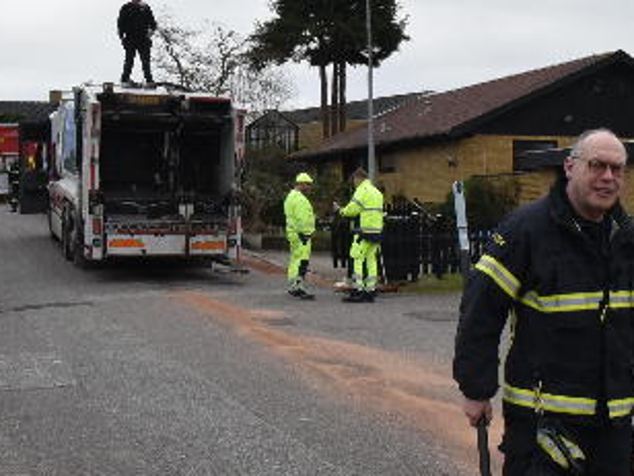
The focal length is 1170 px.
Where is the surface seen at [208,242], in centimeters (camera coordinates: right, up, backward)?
(-173, -7, -1904)

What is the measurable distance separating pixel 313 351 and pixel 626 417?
743cm

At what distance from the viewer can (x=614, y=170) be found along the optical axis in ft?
12.4

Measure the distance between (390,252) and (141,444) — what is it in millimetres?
11259

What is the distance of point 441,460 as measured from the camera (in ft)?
22.5

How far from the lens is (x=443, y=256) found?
62.9ft

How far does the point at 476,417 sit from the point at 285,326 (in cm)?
940

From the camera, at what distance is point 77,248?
20.4 metres

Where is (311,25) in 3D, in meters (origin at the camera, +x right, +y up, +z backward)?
(-0.20, 9.96, -55.80)

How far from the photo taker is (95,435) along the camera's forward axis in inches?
297

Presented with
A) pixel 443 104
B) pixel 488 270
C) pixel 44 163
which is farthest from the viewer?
pixel 443 104

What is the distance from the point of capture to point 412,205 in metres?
21.7

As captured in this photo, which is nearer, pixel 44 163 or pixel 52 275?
pixel 52 275

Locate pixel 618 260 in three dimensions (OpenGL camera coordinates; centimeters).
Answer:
(101, -7, -385)

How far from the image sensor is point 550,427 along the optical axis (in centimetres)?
378

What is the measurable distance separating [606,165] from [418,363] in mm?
6887

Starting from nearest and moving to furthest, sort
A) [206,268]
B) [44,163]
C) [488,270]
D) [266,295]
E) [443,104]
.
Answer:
[488,270]
[266,295]
[206,268]
[44,163]
[443,104]

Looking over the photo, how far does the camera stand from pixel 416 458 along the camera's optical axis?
689 centimetres

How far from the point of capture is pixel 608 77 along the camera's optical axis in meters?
34.5

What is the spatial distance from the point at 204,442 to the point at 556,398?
3.93 meters

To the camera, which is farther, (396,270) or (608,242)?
(396,270)

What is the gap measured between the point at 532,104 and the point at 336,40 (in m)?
23.5
